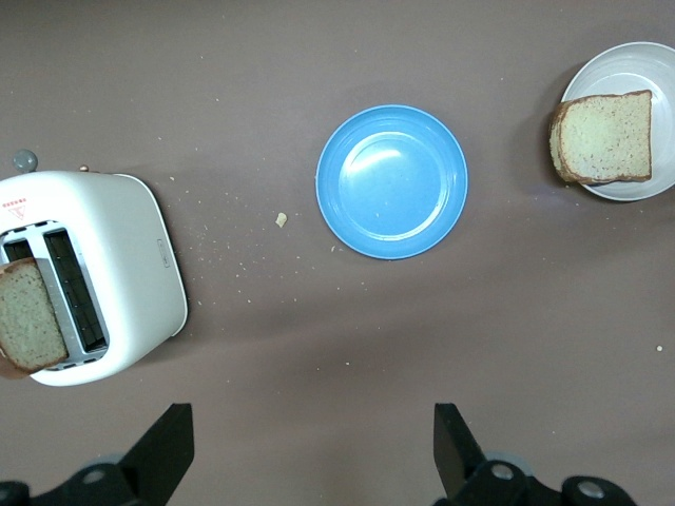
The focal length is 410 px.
* **the toaster at (117, 242) range from camera:** 42.6 cm
* **true distance the spot at (12, 196) to the toaster at (117, 242):** 10.1 cm
* **proximity winner the spot at (12, 196) vs the spot at (386, 439):** the spot at (12, 196)
* **depth at the spot at (598, 61):** 52.1 cm
* **the spot at (603, 197) camera distance:** 53.8 cm
* **the spot at (479, 22) ↔ the spot at (603, 197) distance:** 28.3 cm
